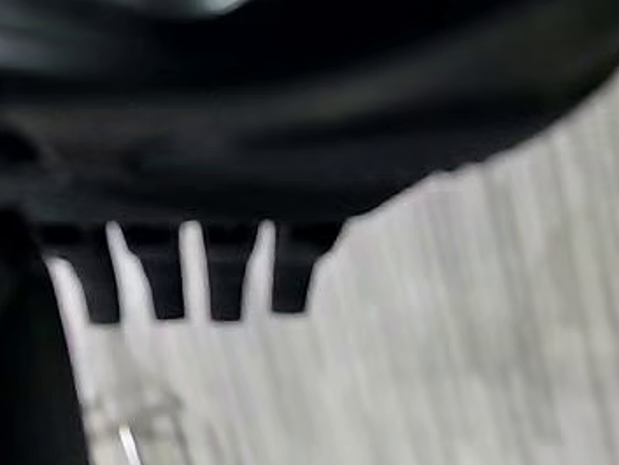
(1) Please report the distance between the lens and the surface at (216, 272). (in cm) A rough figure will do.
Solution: Around 15cm.
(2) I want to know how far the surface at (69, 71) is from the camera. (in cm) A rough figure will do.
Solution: Around 5cm.
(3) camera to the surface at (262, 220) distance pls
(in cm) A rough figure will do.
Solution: Around 8cm.
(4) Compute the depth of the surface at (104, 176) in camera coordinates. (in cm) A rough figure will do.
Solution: Around 6cm.
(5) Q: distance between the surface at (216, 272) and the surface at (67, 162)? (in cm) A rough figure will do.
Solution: Around 9cm.
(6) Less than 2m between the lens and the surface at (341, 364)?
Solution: Yes.
